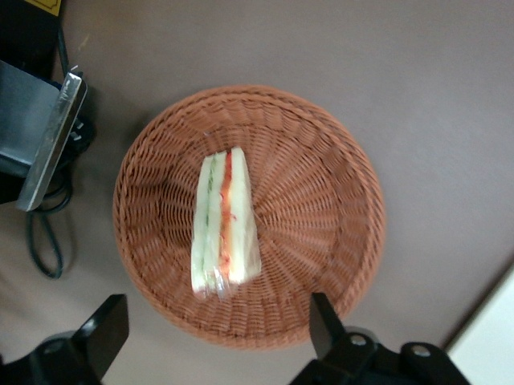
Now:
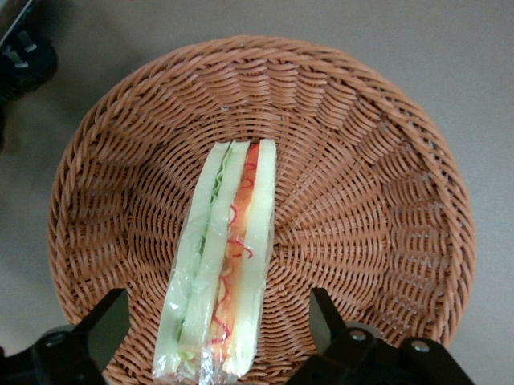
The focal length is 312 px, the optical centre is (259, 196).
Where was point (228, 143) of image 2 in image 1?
[213, 156]
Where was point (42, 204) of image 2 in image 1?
[105, 223]
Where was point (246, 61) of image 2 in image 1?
[209, 104]
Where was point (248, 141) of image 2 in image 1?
[225, 151]
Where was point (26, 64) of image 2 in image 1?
[80, 136]
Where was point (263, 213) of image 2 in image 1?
[240, 193]
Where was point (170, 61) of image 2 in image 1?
[165, 115]
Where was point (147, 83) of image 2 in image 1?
[155, 132]
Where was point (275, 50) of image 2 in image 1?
[224, 94]
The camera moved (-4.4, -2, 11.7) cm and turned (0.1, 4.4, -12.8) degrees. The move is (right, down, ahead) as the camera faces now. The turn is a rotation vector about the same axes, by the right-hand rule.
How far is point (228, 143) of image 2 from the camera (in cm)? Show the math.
In image 1: (213, 156)
Lens distortion: small
Without the rotation = (213, 156) rotated by (-0.1, -4.4, 12.8) degrees = (199, 144)
Parallax in x = 199 − 228 = -29 px
Pixels from centre = 199 − 259 = -60 px
Depth = (focal length × move right − pixels from centre × move ahead) / parallax = (312 × (-4.4) − (-60) × 11.7) / (-29) = (-1372.8 − (-702)) / (-29) = -670.8 / (-29) = 23.1 cm
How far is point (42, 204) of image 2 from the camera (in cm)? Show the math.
In image 1: (105, 223)
Lens distortion: small
Without the rotation = (105, 223) rotated by (-0.1, -4.4, 12.8) degrees = (72, 186)
Parallax in x = 72 − 42 = 30 px
Pixels from centre = 72 − 259 = -187 px
Depth = (focal length × move right − pixels from centre × move ahead) / parallax = (312 × (-4.4) − (-187) × 11.7) / 30 = (-1372.8 − (-2187.9)) / 30 = 815.1 / 30 = 27.2 cm
